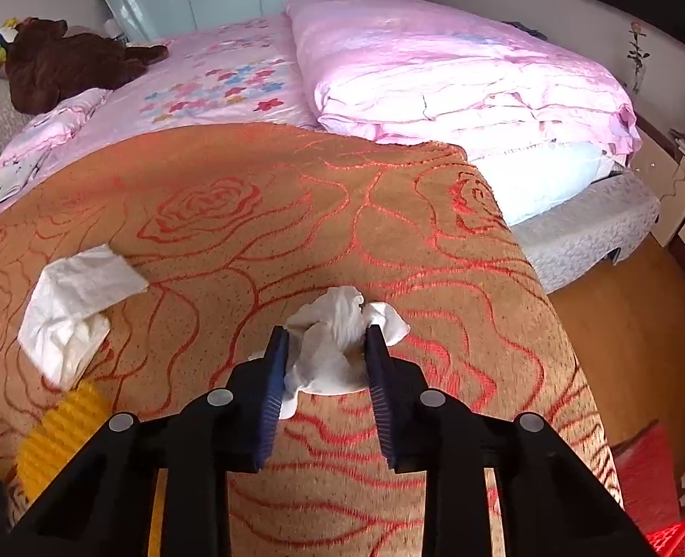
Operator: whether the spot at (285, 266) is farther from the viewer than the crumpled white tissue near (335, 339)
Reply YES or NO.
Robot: YES
